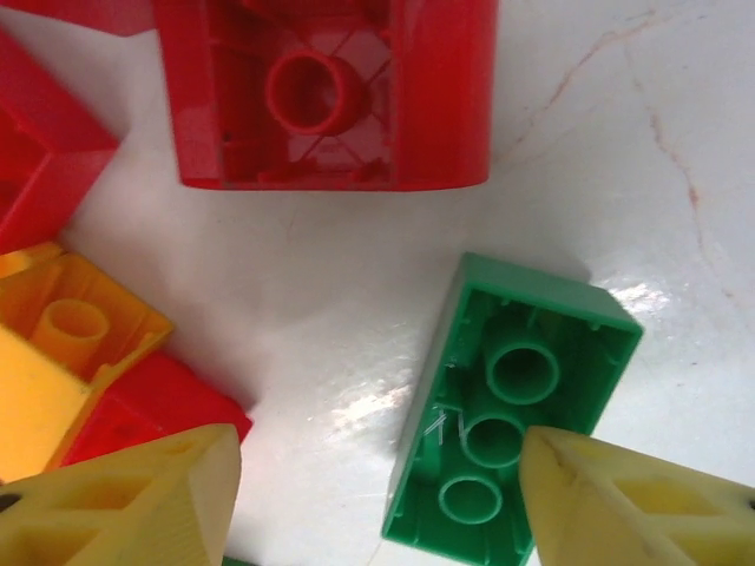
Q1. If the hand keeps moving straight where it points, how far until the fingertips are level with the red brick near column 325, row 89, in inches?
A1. Around 1.0 in to go.

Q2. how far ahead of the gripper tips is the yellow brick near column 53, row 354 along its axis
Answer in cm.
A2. About 1.0 cm, forward only.

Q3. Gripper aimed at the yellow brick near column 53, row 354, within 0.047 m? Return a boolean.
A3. false

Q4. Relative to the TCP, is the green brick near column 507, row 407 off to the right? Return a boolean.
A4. true

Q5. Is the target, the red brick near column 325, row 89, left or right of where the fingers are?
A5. That's left.

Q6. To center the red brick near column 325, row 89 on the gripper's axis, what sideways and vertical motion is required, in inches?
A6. It's 0.4 in to the left and 2.6 in up in the gripper's frame.

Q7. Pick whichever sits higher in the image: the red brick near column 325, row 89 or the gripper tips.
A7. In the image, the red brick near column 325, row 89 appears higher than the gripper tips.

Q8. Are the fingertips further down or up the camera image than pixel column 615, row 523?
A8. The fingertips are further up in the camera image.

